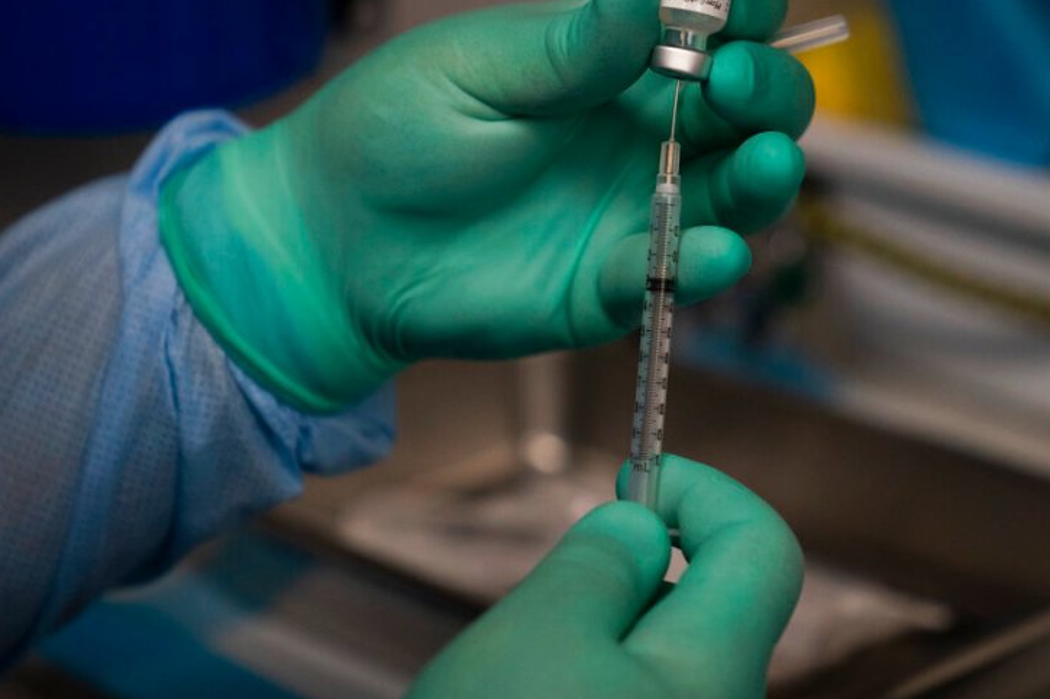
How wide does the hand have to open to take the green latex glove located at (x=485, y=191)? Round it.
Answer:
9 centimetres.
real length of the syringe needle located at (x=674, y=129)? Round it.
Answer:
2 centimetres.
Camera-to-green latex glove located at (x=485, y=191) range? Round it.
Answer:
58 centimetres.
